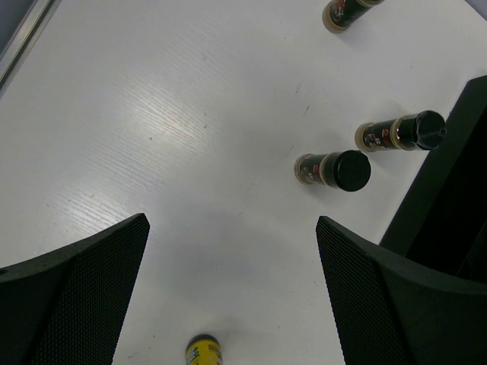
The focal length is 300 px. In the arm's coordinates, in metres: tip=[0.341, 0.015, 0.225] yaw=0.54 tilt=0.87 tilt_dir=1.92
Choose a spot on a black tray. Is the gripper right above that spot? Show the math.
Black tray: pixel (449, 205)
Spot straight below the gripper: (199, 192)
Offset right in the picture: about 0.310 m
Offset up in the picture: about -0.013 m
Picture right, in the arm's axes = (cos(yaw), sin(yaw)) = (cos(0.54), sin(0.54)) = (0.858, 0.514)
Picture up, in the arm's axes = (-sin(yaw), cos(yaw)) = (-0.514, 0.858)
Move = offset right * picture right + offset up * picture up = 0.310 * (0.858, 0.514) + (-0.013) * (-0.514, 0.858) = (0.273, 0.148) m
Target = tip + move = (0.341, 0.015) + (0.273, 0.148) = (0.614, 0.163) m
Length of the move = sqrt(0.273^2 + 0.148^2) = 0.311 m
Lined up (within 0.02 m)? 0.311 >= 0.02, so no
